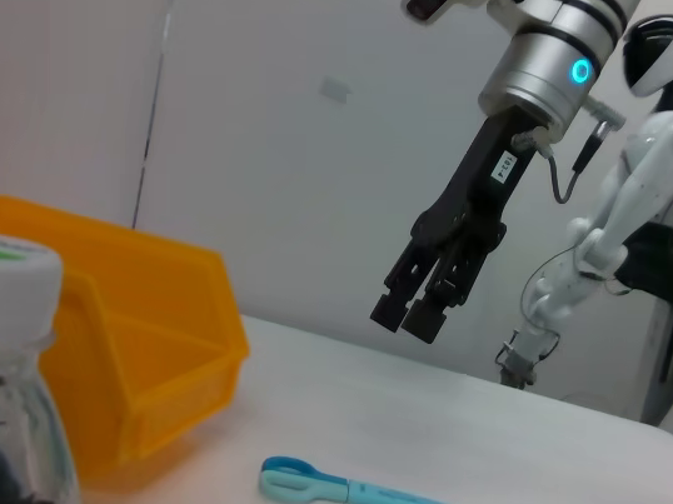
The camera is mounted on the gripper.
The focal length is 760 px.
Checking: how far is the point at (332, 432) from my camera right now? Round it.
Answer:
57 cm
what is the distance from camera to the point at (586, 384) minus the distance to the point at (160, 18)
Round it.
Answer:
161 cm
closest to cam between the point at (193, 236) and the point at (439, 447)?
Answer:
the point at (439, 447)
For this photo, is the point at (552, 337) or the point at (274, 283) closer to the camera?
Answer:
the point at (274, 283)
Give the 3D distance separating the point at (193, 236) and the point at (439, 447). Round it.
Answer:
39 cm
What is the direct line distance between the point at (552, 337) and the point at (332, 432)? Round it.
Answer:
157 cm
